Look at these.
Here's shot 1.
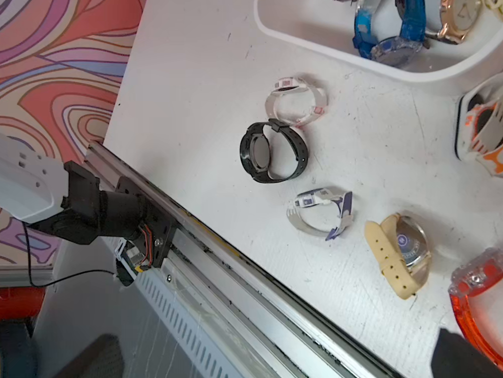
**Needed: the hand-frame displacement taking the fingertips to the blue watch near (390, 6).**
9.6 cm right, 6.7 cm up and 28.4 cm forward.

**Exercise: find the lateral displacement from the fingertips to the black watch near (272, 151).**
1.8 cm left.

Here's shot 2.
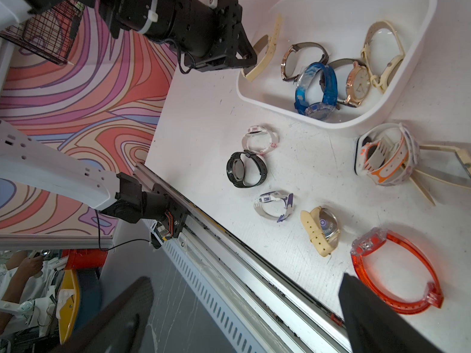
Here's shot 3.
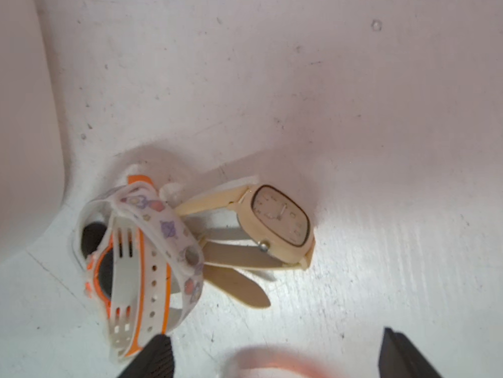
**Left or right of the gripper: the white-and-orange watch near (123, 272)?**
Left.

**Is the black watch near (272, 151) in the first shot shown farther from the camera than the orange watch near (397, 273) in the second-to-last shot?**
Yep.

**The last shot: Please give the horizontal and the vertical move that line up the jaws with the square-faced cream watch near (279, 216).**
0.4 cm left and 0.5 cm up.

